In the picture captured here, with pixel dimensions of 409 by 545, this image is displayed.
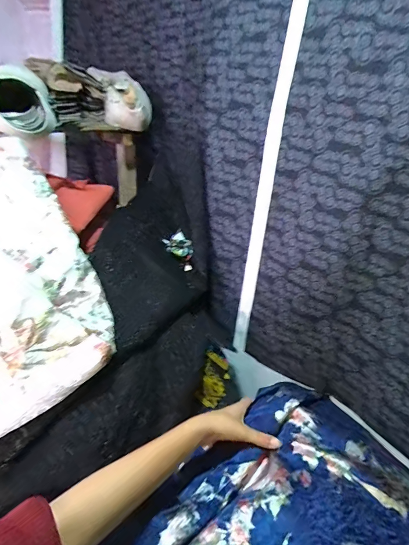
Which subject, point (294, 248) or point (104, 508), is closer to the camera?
point (104, 508)

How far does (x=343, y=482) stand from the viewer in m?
0.426

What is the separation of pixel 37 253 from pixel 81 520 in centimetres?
36.9

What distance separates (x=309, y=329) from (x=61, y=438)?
486mm

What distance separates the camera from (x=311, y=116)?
0.557m

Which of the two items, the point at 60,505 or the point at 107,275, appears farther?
the point at 107,275

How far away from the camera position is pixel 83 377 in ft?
1.539

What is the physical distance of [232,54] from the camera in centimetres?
64.1

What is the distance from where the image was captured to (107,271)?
1.987ft

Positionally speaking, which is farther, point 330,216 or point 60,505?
point 330,216

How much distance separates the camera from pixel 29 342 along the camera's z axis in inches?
17.27

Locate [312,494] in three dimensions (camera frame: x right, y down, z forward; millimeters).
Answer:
(132, 272, 407)

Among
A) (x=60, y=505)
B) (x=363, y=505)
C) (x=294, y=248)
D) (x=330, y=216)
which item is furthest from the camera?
(x=294, y=248)

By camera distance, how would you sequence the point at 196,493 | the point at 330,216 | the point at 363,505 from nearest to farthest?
the point at 363,505 → the point at 196,493 → the point at 330,216

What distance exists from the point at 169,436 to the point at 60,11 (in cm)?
131.0

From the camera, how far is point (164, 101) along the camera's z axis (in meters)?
0.881

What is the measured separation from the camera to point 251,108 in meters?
0.632

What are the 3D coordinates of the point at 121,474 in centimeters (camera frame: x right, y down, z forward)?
(-9.6, 23.3, 38.5)

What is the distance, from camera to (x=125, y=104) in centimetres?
82.8

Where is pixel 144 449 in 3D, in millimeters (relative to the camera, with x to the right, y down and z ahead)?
(-75, 222, 418)

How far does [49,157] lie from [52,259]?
2.318ft

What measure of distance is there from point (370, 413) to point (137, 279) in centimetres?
51.9

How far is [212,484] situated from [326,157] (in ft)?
1.762
